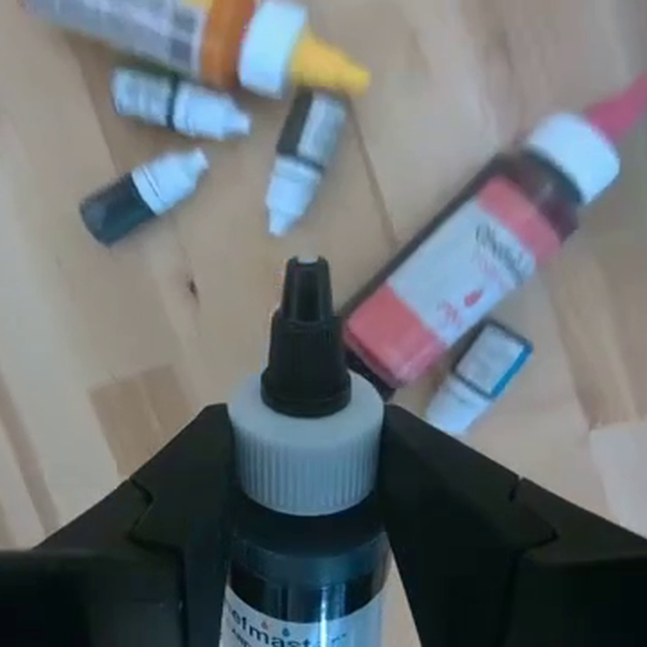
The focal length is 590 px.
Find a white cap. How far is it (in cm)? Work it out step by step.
Location: (563, 141)
Opposite edges: (544, 120), (609, 184)
Span in pixels = √((609 − 544)² + (184 − 120)²) = 91 px
Physical span ≈ 2.7 cm
Distance = focal length × physical span / span in pixels = 590 × 2.7 / 91 = 17.5 cm
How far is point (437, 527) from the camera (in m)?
0.077
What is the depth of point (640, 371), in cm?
20.6
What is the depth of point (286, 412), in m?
0.096
